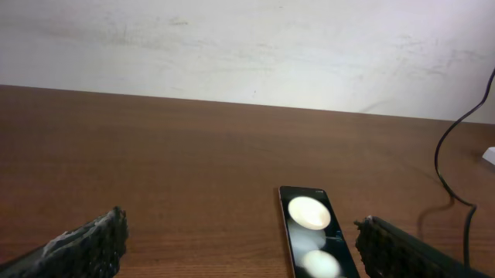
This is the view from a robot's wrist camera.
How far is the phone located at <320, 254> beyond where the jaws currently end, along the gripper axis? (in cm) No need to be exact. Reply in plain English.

About 12 centimeters.

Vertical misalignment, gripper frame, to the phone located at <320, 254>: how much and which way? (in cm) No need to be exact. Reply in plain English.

Nudge it 17 centimeters down.

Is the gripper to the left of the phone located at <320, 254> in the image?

yes

